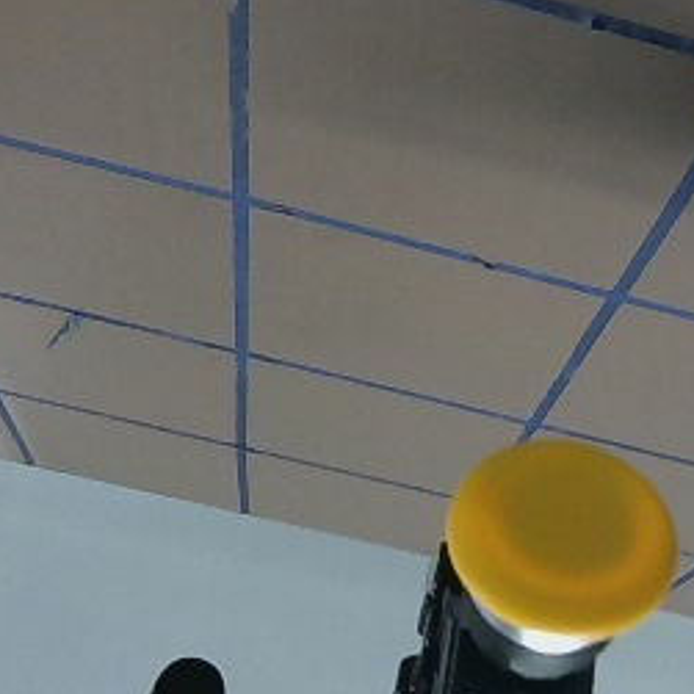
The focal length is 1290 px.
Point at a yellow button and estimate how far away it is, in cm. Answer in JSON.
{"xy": [559, 537], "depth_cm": 31.4}
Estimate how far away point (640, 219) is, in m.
0.719
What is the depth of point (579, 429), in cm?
103.4
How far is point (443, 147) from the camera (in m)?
0.686
